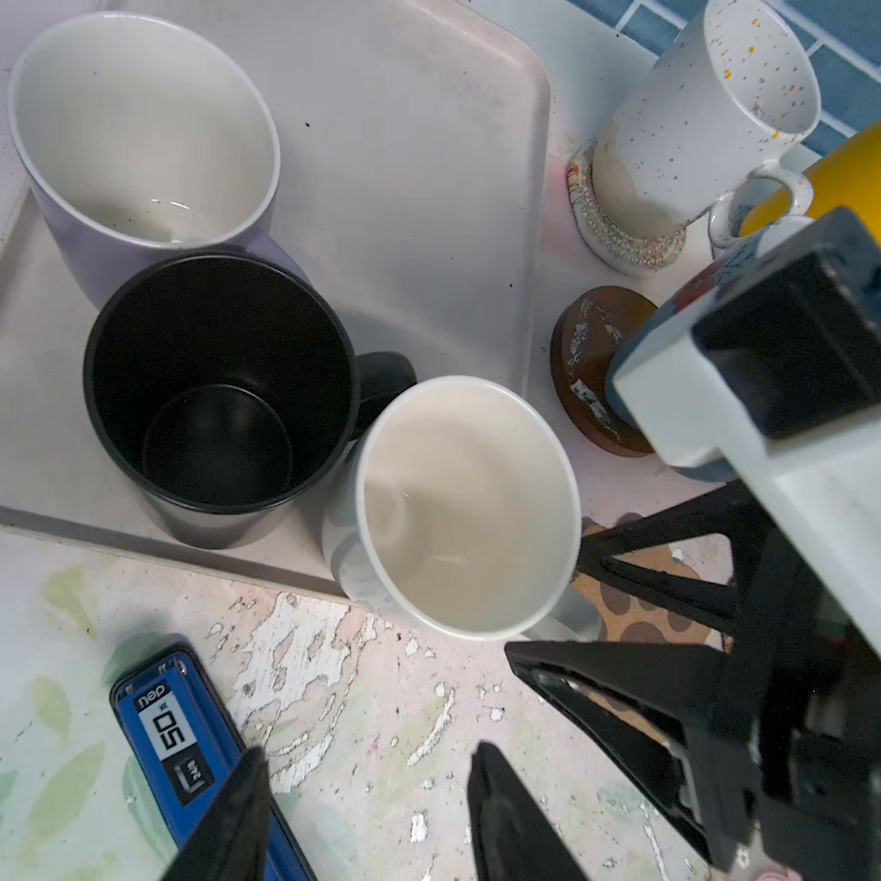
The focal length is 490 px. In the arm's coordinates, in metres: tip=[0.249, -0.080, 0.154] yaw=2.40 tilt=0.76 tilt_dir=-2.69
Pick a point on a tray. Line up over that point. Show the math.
Tray: pixel (407, 96)
Where the gripper would land: (258, 670)
Offset right in the picture ≈ 0.082 m
Offset up in the picture ≈ 0.330 m
Picture right, in the arm's axes = (cos(yaw), sin(yaw)) = (cos(2.40), sin(2.40)) = (-0.737, 0.675)
Picture up, in the arm's axes = (-sin(yaw), cos(yaw)) = (-0.675, -0.737)
Move = offset right × picture right + offset up × picture up = 0.082 × (-0.737, 0.675) + 0.330 × (-0.675, -0.737) = (-0.283, -0.188) m
Goal = tip + move = (0.249, -0.080) + (-0.283, -0.188) = (-0.034, -0.268) m
Distance to move = √((-0.283)² + (-0.188)²) = 0.340 m
Lined up before the move (within 0.02 m)? 0.340 ≥ 0.02, so no
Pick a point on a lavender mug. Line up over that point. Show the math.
Lavender mug: pixel (143, 130)
Where the gripper would land: (258, 670)
Offset right in the picture ≈ -0.065 m
Offset up in the picture ≈ 0.216 m
Picture right, in the arm's axes = (cos(yaw), sin(yaw)) = (cos(2.40), sin(2.40)) = (-0.737, 0.675)
Picture up, in the arm's axes = (-sin(yaw), cos(yaw)) = (-0.675, -0.737)
Move = offset right × picture right + offset up × picture up = -0.065 × (-0.737, 0.675) + 0.216 × (-0.675, -0.737) = (-0.098, -0.203) m
Goal = tip + move = (0.249, -0.080) + (-0.098, -0.203) = (0.151, -0.283) m
Distance to move = √((-0.098)² + (-0.203)²) = 0.225 m
Lined up before the move (within 0.02 m)? 0.225 ≥ 0.02, so no
